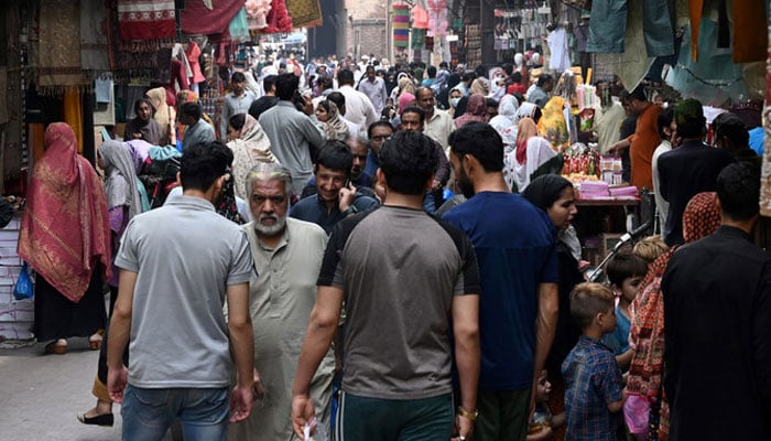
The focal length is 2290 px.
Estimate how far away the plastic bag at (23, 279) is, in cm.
1681.9
